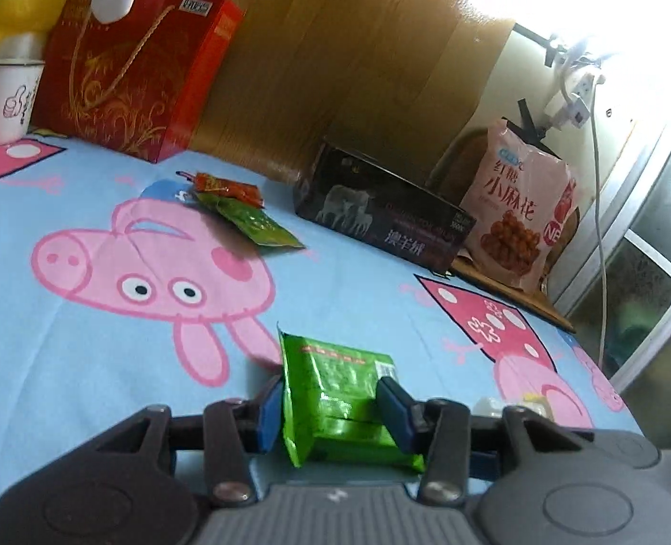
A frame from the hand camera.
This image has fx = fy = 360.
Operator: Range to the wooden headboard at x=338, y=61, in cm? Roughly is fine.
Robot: roughly 44 centimeters
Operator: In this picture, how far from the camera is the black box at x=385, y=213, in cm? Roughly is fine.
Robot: roughly 40 centimeters
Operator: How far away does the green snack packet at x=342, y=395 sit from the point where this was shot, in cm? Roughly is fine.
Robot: roughly 14 centimeters
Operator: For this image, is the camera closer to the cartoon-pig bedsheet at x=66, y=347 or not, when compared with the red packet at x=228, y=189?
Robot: yes
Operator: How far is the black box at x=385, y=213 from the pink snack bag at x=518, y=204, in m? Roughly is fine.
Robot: roughly 0.27 meters
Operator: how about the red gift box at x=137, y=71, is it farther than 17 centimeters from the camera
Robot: yes
